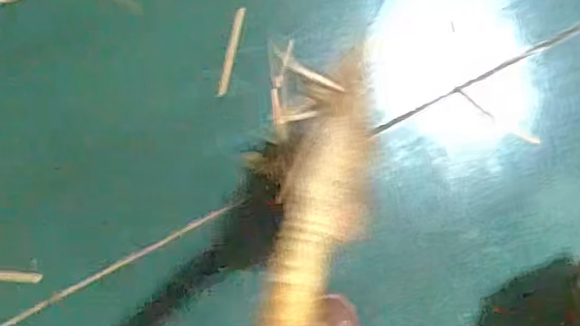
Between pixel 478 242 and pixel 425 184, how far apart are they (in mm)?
141

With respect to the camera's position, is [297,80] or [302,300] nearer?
[302,300]

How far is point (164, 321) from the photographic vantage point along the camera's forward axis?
970mm

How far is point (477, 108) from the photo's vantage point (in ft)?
3.41

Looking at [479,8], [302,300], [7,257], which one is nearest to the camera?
[302,300]

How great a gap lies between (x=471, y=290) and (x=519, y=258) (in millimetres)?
103

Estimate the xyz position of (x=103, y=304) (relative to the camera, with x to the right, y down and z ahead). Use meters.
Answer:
(-0.308, 0.234, 0.962)

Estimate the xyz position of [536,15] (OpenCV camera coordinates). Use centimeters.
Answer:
(44.5, -26.8, 110.9)

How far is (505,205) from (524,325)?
0.718 ft

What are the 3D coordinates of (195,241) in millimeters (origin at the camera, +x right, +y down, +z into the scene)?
(-157, 131, 979)

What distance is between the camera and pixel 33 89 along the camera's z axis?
94.6cm

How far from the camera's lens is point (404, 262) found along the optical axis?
105.2 cm

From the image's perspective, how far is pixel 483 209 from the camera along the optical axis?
1066 millimetres

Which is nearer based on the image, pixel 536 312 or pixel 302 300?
pixel 302 300

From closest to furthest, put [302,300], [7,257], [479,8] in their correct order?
[302,300], [7,257], [479,8]

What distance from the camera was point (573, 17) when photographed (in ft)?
3.66

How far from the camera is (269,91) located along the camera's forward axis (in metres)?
0.98

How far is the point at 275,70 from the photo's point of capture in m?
0.98

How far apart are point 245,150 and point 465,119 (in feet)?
1.27

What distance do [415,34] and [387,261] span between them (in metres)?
0.39

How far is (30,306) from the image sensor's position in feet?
3.08

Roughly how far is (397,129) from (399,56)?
0.412ft
